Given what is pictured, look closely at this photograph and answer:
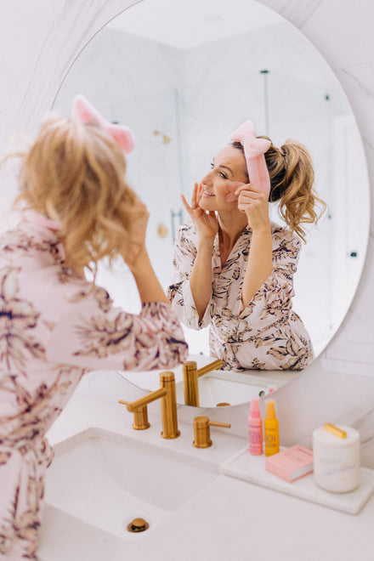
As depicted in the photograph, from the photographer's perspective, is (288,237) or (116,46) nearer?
(288,237)

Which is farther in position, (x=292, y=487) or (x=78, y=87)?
(x=78, y=87)

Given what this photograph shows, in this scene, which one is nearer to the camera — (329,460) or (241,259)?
(329,460)

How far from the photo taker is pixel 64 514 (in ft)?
3.11

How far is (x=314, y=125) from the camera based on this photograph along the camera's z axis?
0.94m

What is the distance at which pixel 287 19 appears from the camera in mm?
941

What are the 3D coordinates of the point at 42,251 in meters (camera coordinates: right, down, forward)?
(-0.22, -0.04, 0.77)

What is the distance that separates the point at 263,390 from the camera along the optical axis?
110 centimetres

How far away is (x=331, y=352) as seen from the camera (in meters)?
1.00

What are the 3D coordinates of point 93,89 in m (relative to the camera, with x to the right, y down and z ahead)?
(-0.23, -0.48, 1.27)

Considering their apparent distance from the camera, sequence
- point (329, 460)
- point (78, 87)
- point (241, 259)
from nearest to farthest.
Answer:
point (329, 460)
point (241, 259)
point (78, 87)

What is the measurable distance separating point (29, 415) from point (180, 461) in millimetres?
433

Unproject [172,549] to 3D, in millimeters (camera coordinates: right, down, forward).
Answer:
(-24, 439, 824)

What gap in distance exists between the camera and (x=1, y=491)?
81 centimetres

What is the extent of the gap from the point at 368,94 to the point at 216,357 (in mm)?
619

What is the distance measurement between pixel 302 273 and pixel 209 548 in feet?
1.71

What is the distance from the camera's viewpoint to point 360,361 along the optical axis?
0.98m

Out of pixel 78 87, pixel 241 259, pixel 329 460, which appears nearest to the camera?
pixel 329 460

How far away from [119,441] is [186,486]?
0.69 ft

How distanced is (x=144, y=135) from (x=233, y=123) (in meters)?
0.26

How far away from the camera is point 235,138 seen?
3.36 feet

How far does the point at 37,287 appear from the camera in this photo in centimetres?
73

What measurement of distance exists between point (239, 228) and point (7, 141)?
0.88 m
